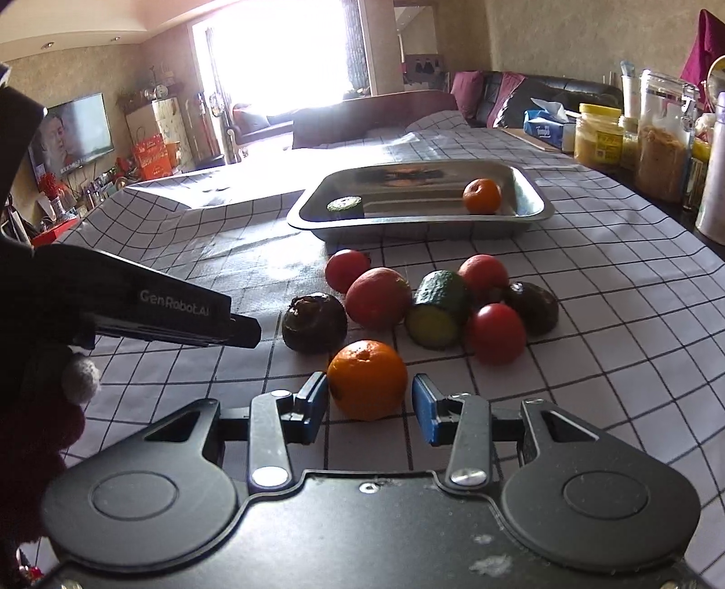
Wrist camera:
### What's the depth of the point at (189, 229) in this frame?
Close to 42.0 cm.

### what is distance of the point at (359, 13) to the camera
I'd estimate 287.1 cm.

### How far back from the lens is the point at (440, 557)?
About 3.8 cm.

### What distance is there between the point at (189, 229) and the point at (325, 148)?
The distance is about 39.3 cm.

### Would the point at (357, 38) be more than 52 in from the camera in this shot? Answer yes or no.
yes

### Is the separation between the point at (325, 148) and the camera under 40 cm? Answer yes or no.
no

